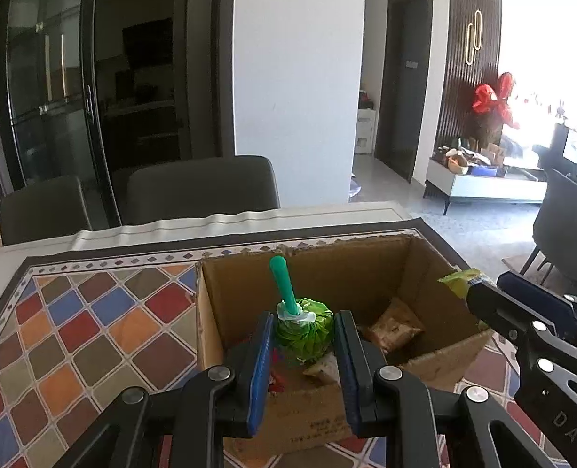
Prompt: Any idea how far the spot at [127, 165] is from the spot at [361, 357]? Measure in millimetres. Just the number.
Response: 3564

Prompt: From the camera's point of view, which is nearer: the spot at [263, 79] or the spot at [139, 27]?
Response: spot at [263, 79]

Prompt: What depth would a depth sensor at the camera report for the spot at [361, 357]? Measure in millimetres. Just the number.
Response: 84

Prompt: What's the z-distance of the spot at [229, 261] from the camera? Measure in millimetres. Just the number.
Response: 261

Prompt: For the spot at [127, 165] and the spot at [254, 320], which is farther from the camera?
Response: spot at [127, 165]

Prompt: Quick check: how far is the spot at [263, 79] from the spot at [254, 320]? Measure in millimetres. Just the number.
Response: 1154

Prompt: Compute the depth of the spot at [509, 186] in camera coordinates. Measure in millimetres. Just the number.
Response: 2123

